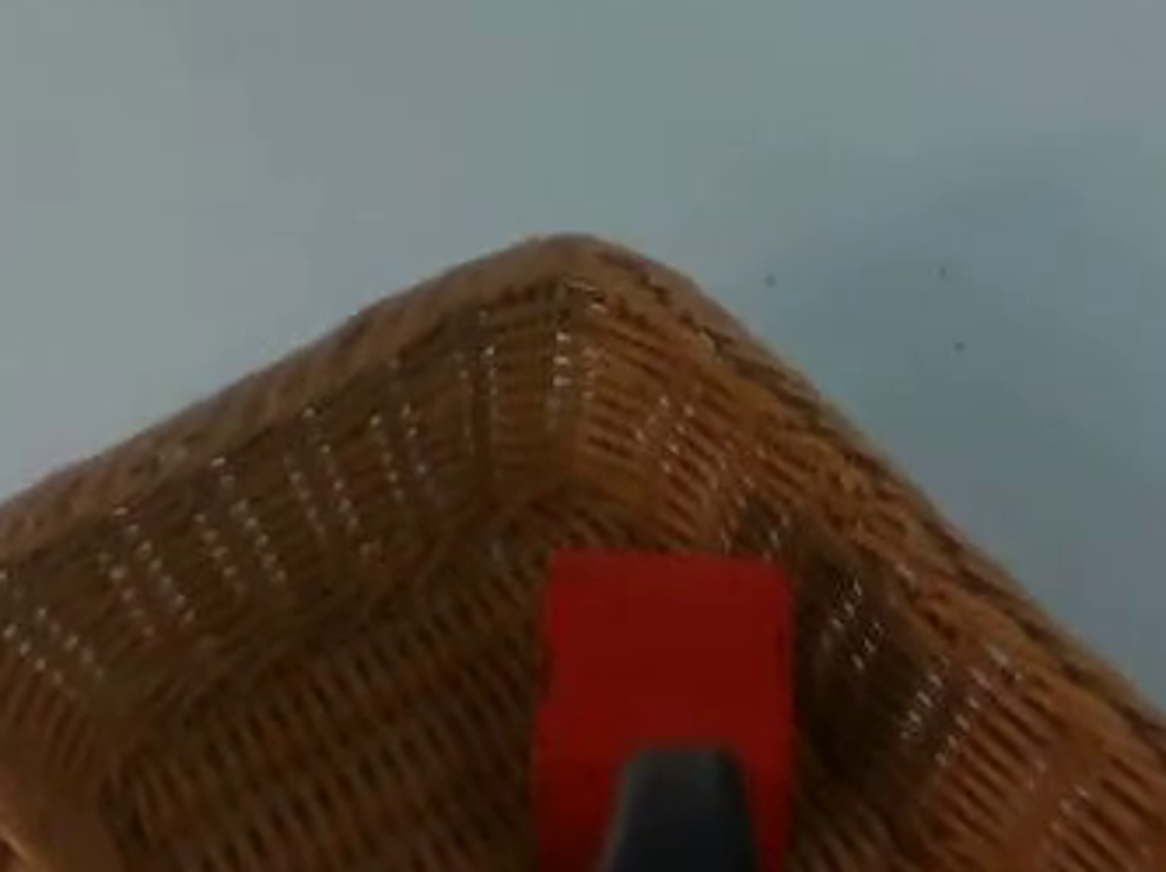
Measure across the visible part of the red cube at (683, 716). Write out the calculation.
True size ≈ 4.9 cm
Edges: (537, 716), (793, 716)
Size in the image = 793 - 537 = 256 px
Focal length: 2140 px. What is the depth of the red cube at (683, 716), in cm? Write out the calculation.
Distance from the camera = focal length * true size / size in the image = 2140 * 4.9 / 256 = 41.0 cm
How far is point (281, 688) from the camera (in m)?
0.475
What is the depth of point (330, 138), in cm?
60.7
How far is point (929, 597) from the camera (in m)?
0.434
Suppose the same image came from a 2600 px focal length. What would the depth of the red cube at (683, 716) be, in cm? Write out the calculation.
Distance from the camera = focal length * true size / size in the image = 2600 * 4.9 / 256 = 49.8 cm
